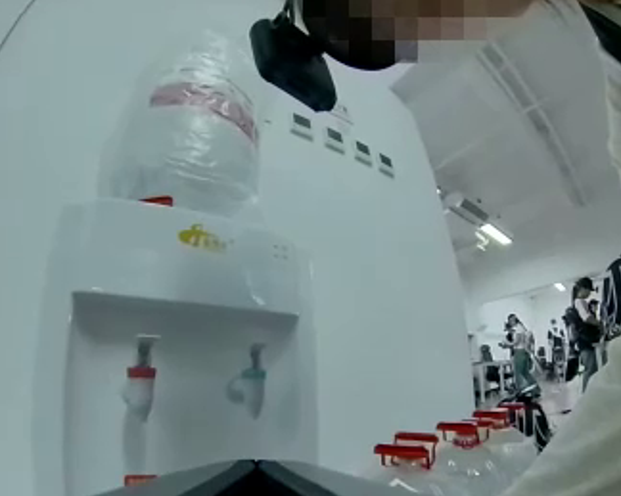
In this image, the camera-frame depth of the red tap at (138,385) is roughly 7.7 in.
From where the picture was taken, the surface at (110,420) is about 7.8 in away.
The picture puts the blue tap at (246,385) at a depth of 10.5 in.
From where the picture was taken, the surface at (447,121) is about 145.3 in away.
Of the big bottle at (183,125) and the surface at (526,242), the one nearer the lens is the big bottle at (183,125).
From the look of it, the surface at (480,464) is 22.5 in from the camera.
